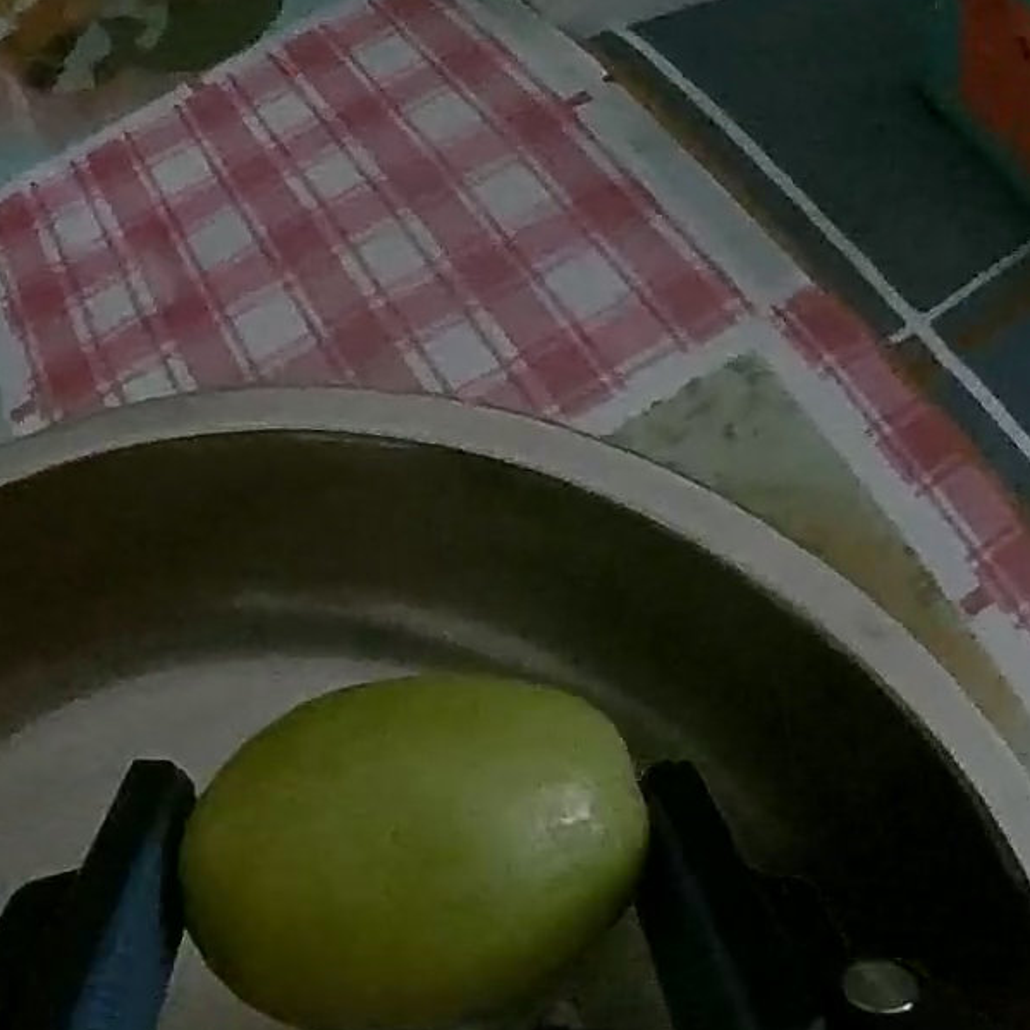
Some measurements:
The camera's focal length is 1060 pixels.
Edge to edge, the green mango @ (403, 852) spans 0.05 m.
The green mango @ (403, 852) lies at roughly 0.10 m from the camera.
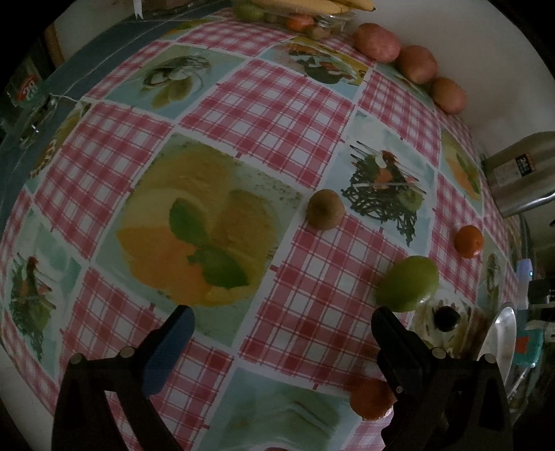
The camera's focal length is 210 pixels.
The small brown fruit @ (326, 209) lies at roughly 0.13 m from the camera.
